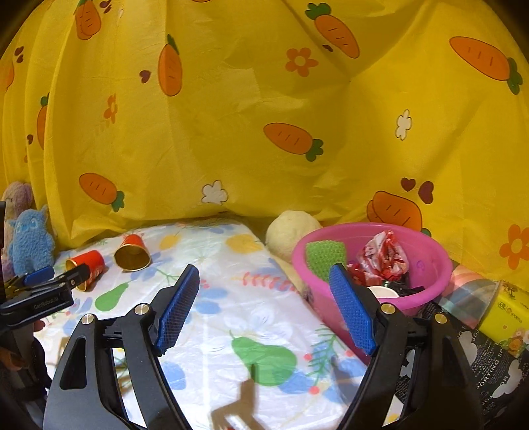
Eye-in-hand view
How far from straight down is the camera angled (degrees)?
approx. 67°
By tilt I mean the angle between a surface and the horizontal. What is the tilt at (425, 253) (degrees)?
approx. 81°
